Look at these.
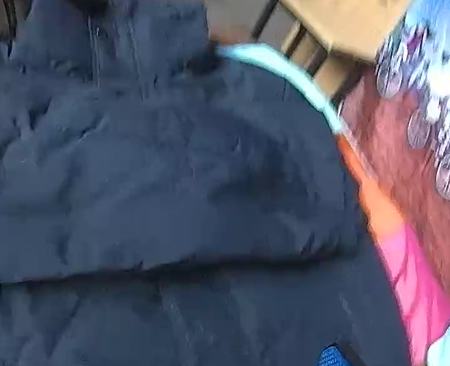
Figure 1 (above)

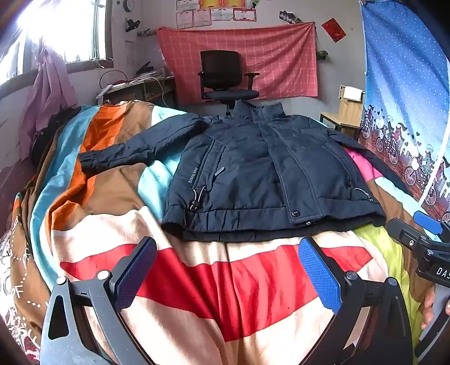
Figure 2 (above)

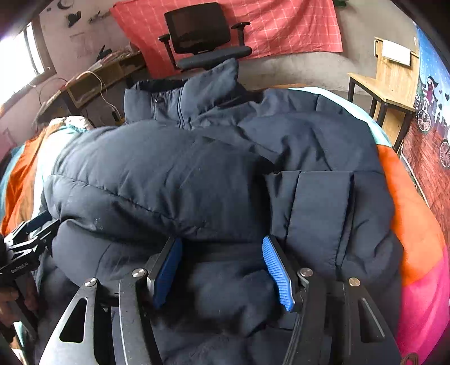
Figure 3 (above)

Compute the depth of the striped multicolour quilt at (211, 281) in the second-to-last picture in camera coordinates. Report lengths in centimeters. Along the camera's viewing axis, the striped multicolour quilt at (211, 281) in the second-to-last picture is 21.6 centimetres out.
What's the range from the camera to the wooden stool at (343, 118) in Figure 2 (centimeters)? Relative to the camera, the wooden stool at (343, 118) in Figure 2 sits at a depth of 113.3 centimetres.
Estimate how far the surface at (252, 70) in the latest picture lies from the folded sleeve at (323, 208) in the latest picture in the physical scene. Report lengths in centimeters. The estimated distance from the surface at (252, 70) in the latest picture to the folded sleeve at (323, 208) in the latest picture is 160.7 centimetres.
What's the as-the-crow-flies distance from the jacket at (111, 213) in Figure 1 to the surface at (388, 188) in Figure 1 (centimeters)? The distance separating the jacket at (111, 213) in Figure 1 and the surface at (388, 188) in Figure 1 is roughly 101.4 centimetres.
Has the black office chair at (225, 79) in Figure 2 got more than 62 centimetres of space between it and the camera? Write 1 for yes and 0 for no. 1
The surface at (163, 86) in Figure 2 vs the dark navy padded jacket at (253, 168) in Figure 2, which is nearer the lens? From the camera's viewpoint, the closer of the surface at (163, 86) in Figure 2 and the dark navy padded jacket at (253, 168) in Figure 2 is the dark navy padded jacket at (253, 168) in Figure 2.
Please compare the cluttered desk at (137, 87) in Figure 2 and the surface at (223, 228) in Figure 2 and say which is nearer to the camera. Of the cluttered desk at (137, 87) in Figure 2 and the surface at (223, 228) in Figure 2, the one in front from the camera's view is the surface at (223, 228) in Figure 2.
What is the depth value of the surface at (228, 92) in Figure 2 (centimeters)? The photo places the surface at (228, 92) in Figure 2 at a depth of 142.4 centimetres.
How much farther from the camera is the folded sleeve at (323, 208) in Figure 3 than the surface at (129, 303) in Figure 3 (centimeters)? From the viewpoint, the folded sleeve at (323, 208) in Figure 3 is farther than the surface at (129, 303) in Figure 3 by approximately 4.5 centimetres.
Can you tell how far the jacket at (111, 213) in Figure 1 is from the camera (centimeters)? The jacket at (111, 213) in Figure 1 is at a depth of 23.8 centimetres.
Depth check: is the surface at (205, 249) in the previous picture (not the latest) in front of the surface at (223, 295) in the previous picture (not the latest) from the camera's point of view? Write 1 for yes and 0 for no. 0
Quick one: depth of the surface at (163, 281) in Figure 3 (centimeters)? The depth of the surface at (163, 281) in Figure 3 is 7.5 centimetres.
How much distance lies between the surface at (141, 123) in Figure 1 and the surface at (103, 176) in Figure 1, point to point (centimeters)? The estimated distance from the surface at (103, 176) in Figure 1 to the surface at (141, 123) in Figure 1 is 5.8 centimetres.
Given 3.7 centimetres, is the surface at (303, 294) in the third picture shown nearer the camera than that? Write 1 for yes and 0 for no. 0
